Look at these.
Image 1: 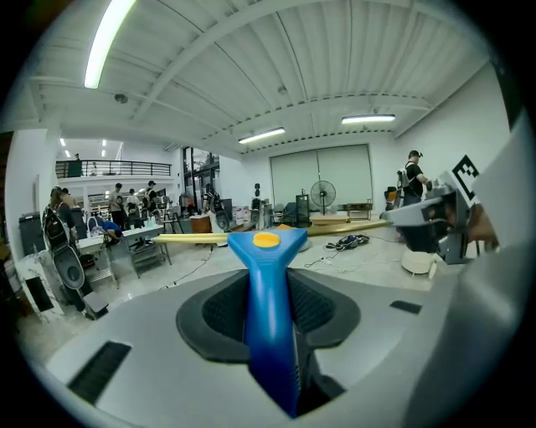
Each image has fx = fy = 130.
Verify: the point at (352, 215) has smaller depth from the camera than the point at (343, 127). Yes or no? no
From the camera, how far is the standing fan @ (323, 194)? 12.1 feet
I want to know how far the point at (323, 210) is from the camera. 12.3 feet
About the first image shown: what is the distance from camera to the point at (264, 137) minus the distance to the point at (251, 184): -4.6 feet
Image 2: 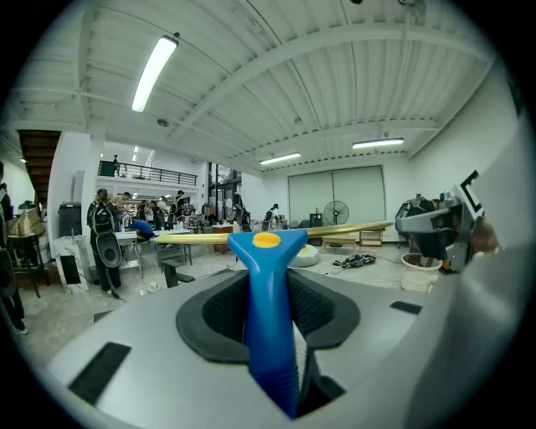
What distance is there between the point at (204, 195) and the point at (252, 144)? 13.3 feet
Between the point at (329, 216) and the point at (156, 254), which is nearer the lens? the point at (156, 254)
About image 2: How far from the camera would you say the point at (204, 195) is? 19.4 feet
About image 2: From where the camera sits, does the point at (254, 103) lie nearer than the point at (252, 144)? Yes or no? yes
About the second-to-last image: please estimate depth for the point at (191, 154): 16.3 feet
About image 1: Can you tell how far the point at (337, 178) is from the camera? 12.7 feet
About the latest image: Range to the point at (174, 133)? 6.7 feet
